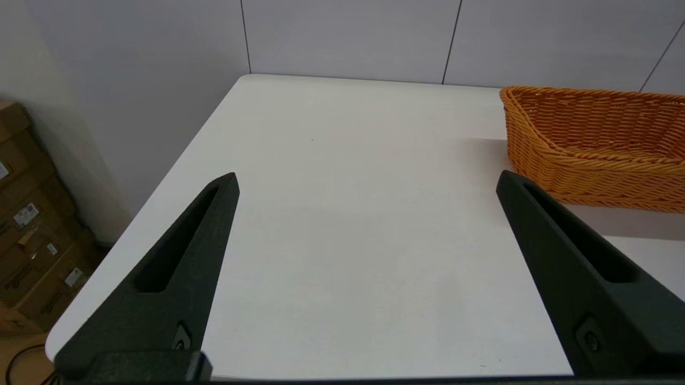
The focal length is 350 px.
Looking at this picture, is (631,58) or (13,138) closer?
(631,58)

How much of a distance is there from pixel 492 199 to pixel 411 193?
0.350 ft

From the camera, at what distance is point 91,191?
981 millimetres

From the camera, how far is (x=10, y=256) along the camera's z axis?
861mm

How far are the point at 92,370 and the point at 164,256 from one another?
3.0 centimetres

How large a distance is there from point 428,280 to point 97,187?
1014mm

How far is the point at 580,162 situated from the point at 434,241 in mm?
185

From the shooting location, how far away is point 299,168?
47.1cm

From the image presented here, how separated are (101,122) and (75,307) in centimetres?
63.4

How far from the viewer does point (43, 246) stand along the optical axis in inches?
37.18

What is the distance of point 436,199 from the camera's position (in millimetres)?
445

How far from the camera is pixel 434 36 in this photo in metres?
0.650

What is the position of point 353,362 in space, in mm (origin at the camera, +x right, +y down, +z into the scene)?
(5, 136, 284)

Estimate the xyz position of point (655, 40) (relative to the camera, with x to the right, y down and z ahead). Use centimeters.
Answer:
(58.4, -29.7, 65.1)

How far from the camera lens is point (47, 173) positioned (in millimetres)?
916

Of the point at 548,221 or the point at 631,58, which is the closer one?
the point at 548,221

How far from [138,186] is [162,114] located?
255 millimetres

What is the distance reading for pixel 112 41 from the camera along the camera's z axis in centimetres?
65.2

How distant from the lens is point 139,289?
0.078 meters

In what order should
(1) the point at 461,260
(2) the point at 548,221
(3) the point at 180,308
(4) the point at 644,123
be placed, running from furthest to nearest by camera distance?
(4) the point at 644,123 > (1) the point at 461,260 > (2) the point at 548,221 > (3) the point at 180,308

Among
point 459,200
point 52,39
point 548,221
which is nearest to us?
point 548,221

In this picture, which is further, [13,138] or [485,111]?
[13,138]

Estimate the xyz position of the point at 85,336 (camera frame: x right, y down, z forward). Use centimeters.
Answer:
(-5.0, 2.7, 6.6)
